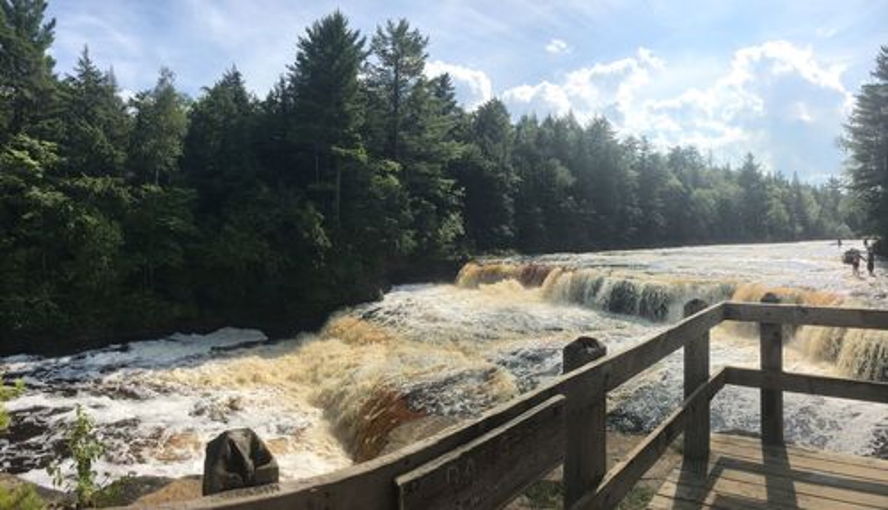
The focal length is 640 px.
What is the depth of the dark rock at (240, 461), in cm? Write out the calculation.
Endpoints: (203, 468), (279, 468)
True size ≈ 17.3 cm
Size in the image = 279 − 203 = 76 px
Depth = focal length × true size ÷ size in the image = 640 × 17.3 ÷ 76 = 145.7 cm
